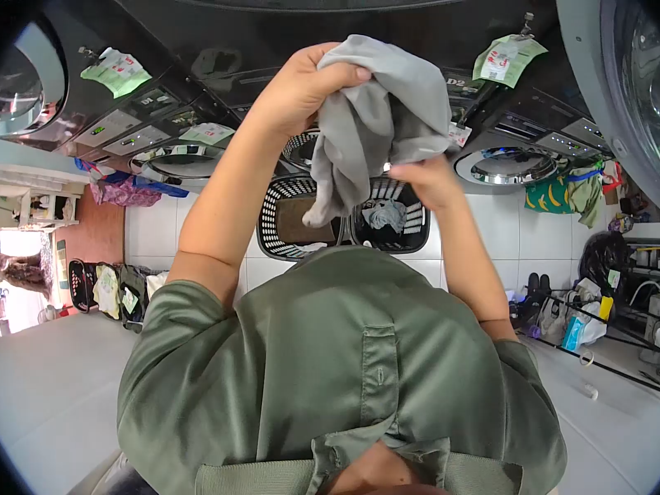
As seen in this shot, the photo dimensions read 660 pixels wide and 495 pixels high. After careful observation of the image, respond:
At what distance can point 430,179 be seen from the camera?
0.27 metres

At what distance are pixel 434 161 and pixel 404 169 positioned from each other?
1.81 inches

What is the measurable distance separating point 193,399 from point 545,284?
1874 mm

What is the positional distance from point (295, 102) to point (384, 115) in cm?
9.7

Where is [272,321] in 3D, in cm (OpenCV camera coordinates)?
(-4.7, 6.0, 19.7)

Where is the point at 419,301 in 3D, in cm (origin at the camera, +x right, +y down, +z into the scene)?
(8.7, 5.2, 23.3)

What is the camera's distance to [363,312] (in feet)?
0.74

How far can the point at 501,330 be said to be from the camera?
278 mm

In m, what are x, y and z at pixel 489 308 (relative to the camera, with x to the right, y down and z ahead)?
(0.213, 0.081, 0.285)

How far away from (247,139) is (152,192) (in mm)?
1817

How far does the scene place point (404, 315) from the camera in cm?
22.0

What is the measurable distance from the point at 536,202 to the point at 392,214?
2.809ft

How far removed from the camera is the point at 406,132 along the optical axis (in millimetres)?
290

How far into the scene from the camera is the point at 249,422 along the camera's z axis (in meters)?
0.13

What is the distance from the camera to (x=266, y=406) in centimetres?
13.9

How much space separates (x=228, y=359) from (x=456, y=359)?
183mm

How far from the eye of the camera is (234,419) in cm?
13.0

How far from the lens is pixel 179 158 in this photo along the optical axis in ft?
3.64
